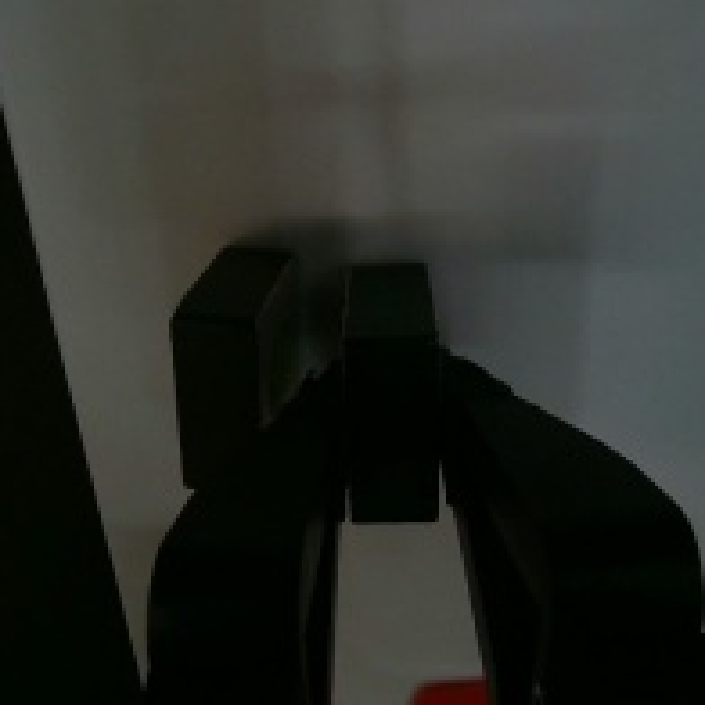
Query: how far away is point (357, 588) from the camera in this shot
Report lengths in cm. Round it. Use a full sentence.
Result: From the viewpoint of this photo, point (357, 588) is 19 centimeters away.
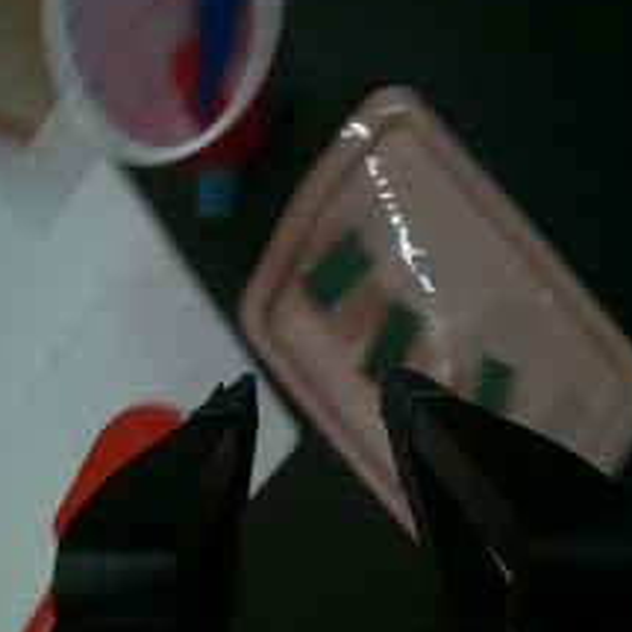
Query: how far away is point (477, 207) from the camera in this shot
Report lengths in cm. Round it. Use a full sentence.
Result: From the viewpoint of this photo, point (477, 207) is 28 centimeters away.
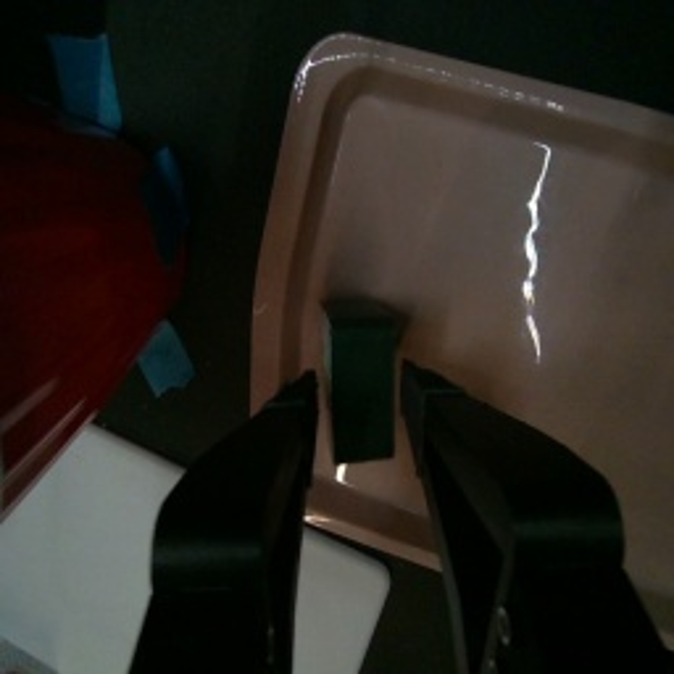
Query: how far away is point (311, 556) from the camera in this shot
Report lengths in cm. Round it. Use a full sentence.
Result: From the viewpoint of this photo, point (311, 556) is 20 centimeters away.
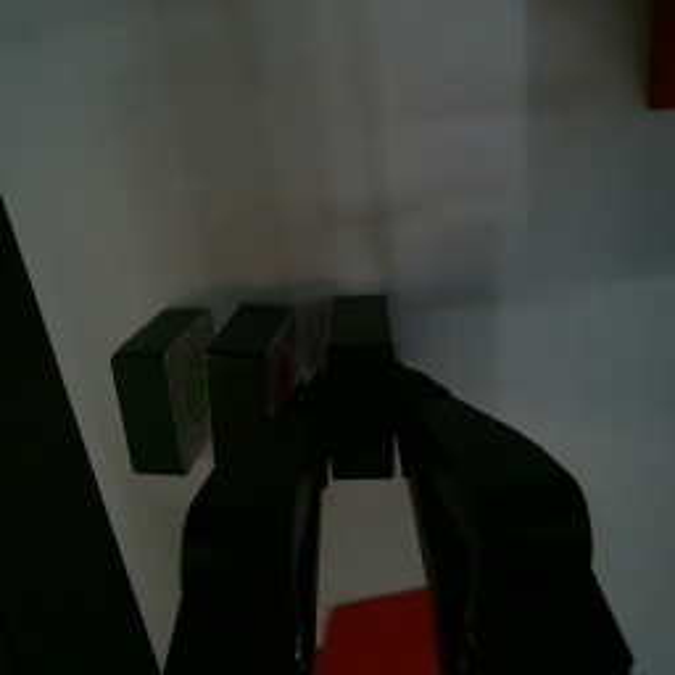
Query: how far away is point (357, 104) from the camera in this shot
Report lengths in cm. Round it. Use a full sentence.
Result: From the viewpoint of this photo, point (357, 104) is 14 centimeters away.
